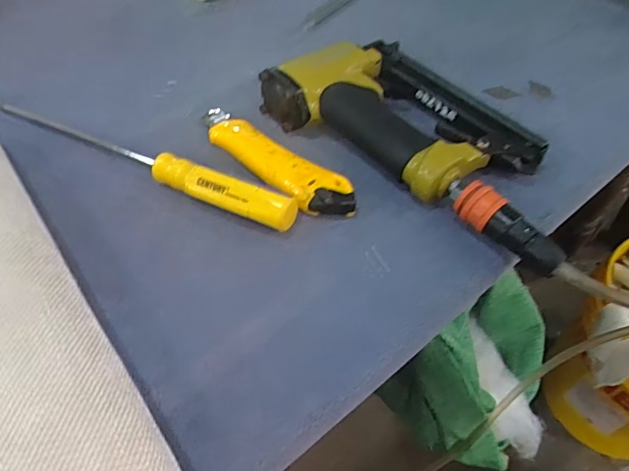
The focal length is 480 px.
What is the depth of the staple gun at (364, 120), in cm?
38.9
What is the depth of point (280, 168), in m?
0.361
